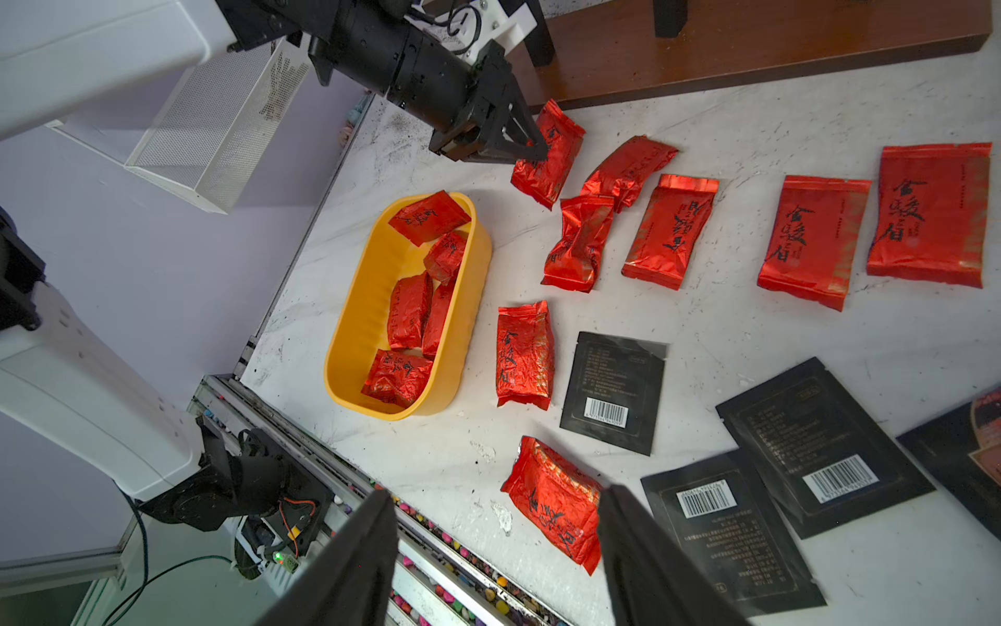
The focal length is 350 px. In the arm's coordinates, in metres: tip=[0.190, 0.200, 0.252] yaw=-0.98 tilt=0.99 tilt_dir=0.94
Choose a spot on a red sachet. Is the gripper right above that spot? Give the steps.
Red sachet: pixel (554, 494)
Going straight down, the gripper lands at: (629, 493)
Offset right in the image ≈ -0.055 m
Offset up in the image ≈ -0.002 m
Image right, in the arm's axes = (cos(yaw), sin(yaw)) = (cos(-0.98), sin(-0.98)) = (0.557, -0.830)
Image up, in the arm's axes = (-sin(yaw), cos(yaw)) = (0.830, 0.557)
Move = offset right * image right + offset up * image up = -0.055 * (0.557, -0.830) + (-0.002) * (0.830, 0.557) = (-0.032, 0.045) m
Target = tip + move = (0.190, 0.200) + (-0.032, 0.045) = (0.158, 0.245) m
Distance to move = sqrt((-0.032)^2 + 0.045^2) = 0.055 m
Lined up (within 0.02 m)? 0.055 >= 0.02, so no
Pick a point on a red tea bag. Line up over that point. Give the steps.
Red tea bag: pixel (821, 205)
Going straight down, the gripper lands at: (629, 493)
Offset right in the image ≈ 0.178 m
Offset up in the image ≈ 0.196 m
Image right, in the arm's axes = (cos(yaw), sin(yaw)) = (cos(-0.98), sin(-0.98)) = (0.557, -0.830)
Image up, in the arm's axes = (-sin(yaw), cos(yaw)) = (0.830, 0.557)
Move = offset right * image right + offset up * image up = 0.178 * (0.557, -0.830) + 0.196 * (0.830, 0.557) = (0.262, -0.039) m
Target = tip + move = (0.190, 0.200) + (0.262, -0.039) = (0.452, 0.161) m
Distance to move = sqrt(0.262^2 + (-0.039)^2) = 0.265 m
Lined up before moving (within 0.02 m)? 0.265 >= 0.02, so no
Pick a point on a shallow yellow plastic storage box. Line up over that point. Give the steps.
Shallow yellow plastic storage box: pixel (391, 257)
Going straight down, the gripper lands at: (629, 493)
Offset right in the image ≈ -0.264 m
Offset up in the image ≈ 0.264 m
Image right, in the arm's axes = (cos(yaw), sin(yaw)) = (cos(-0.98), sin(-0.98)) = (0.557, -0.830)
Image up, in the arm's axes = (-sin(yaw), cos(yaw)) = (0.830, 0.557)
Move = offset right * image right + offset up * image up = -0.264 * (0.557, -0.830) + 0.264 * (0.830, 0.557) = (0.072, 0.366) m
Target = tip + move = (0.190, 0.200) + (0.072, 0.366) = (0.262, 0.566) m
Distance to move = sqrt(0.072^2 + 0.366^2) = 0.373 m
Lined up before moving (within 0.02 m)? 0.373 >= 0.02, so no
